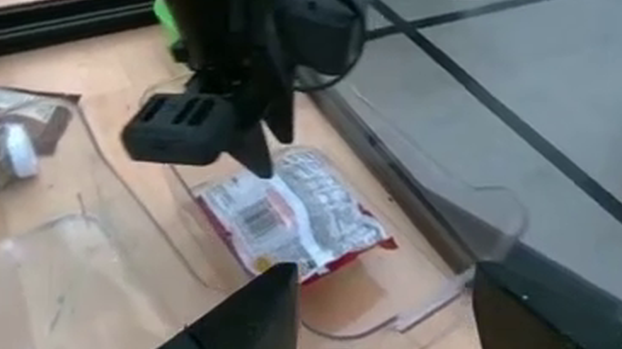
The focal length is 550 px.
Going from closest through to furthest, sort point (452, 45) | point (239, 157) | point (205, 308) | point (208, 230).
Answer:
1. point (239, 157)
2. point (205, 308)
3. point (208, 230)
4. point (452, 45)

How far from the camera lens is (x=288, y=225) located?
0.395 metres

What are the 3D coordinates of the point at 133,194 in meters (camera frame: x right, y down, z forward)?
(-0.153, 0.018, 0.482)

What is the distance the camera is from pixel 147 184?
1.612 feet

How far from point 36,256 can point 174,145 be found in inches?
8.92

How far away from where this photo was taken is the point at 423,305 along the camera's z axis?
1.349ft

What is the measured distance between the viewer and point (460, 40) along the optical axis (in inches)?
92.16

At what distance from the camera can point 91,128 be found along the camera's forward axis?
54.2 centimetres

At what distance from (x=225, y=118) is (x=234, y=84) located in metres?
0.035

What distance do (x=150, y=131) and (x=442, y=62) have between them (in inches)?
81.61

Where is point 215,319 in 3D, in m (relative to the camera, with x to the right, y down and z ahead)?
(-0.013, 0.021, 0.078)

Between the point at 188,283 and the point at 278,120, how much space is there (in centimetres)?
14.4

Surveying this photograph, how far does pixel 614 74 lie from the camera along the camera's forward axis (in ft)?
7.186

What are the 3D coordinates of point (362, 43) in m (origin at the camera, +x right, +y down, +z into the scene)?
(0.028, -0.071, 0.300)

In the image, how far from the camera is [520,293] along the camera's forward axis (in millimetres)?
86

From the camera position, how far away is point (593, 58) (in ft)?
7.451

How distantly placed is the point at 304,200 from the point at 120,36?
1.255 ft

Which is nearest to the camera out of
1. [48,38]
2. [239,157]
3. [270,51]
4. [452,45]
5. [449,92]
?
[270,51]

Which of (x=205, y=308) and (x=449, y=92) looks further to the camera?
(x=449, y=92)

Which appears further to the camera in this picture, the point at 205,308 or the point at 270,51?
the point at 205,308

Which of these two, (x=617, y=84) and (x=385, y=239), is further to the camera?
(x=617, y=84)

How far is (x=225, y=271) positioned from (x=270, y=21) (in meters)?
0.210

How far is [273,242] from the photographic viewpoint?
0.391 m
